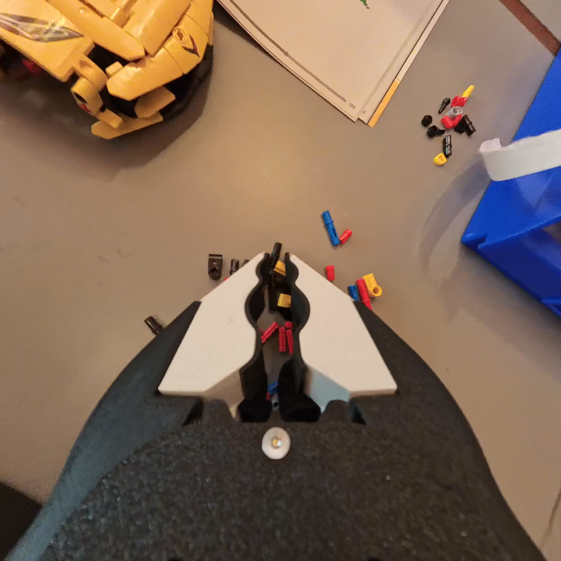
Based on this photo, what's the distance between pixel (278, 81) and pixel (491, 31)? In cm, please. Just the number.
21.2
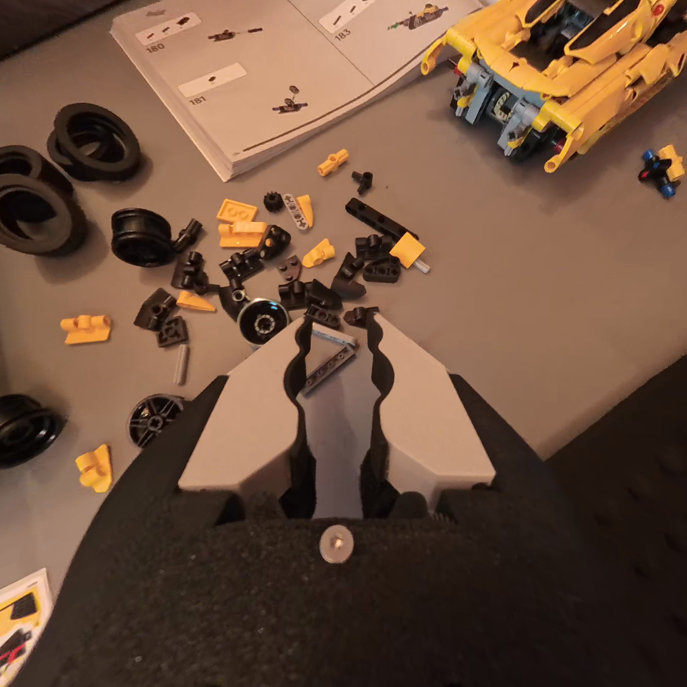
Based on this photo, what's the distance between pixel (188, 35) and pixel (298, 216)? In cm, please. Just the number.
19.8
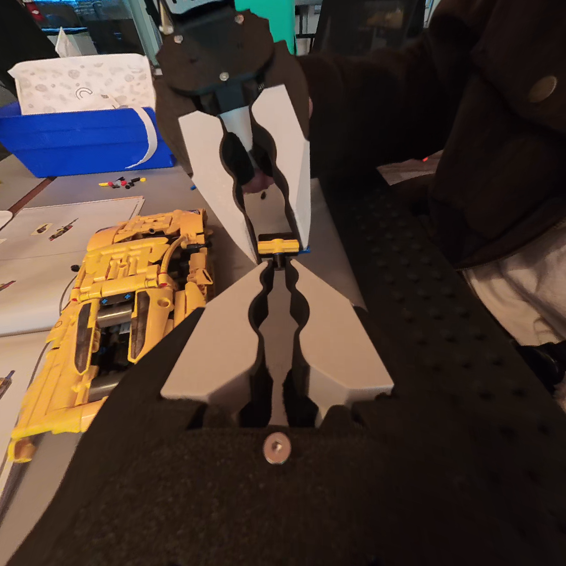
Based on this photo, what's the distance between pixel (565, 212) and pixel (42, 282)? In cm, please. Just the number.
47.4
